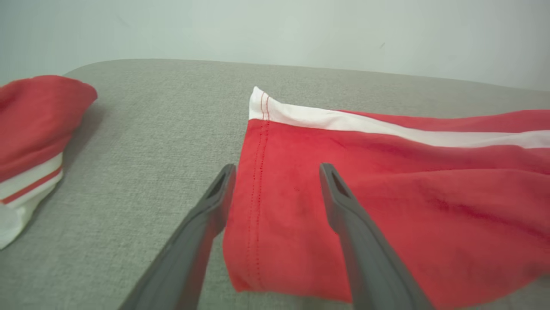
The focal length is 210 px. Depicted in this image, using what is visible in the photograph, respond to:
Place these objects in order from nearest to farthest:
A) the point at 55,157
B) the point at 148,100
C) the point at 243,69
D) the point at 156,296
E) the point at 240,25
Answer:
the point at 156,296 → the point at 55,157 → the point at 148,100 → the point at 243,69 → the point at 240,25

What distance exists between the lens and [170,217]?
0.455 ft

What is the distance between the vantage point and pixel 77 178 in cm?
15.6

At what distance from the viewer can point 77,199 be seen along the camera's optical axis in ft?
0.472

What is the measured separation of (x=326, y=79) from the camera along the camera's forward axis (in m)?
0.298

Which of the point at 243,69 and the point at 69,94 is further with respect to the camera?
the point at 243,69

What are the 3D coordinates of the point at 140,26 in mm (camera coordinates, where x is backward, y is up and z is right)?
(-453, 313, -310)

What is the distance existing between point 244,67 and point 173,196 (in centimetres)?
24.1

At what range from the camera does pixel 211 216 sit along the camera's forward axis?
0.078 meters

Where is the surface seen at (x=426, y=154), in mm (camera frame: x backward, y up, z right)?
(-170, 8, 124)

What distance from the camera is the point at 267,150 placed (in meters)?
0.176

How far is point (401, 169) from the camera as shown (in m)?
0.167

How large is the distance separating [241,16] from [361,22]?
265 mm

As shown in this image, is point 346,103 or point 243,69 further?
point 243,69

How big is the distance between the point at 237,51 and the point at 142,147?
40.6 cm

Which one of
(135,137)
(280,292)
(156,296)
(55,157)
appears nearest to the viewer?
(156,296)

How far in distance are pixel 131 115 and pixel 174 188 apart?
0.388 ft

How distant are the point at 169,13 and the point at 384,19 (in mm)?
473

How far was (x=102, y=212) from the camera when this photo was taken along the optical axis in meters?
0.138

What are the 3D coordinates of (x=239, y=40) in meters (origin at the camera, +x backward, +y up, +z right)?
(-0.477, 0.289, -0.087)

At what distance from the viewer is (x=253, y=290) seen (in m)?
0.117

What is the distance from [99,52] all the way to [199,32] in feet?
0.875

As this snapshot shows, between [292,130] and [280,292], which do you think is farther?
[292,130]
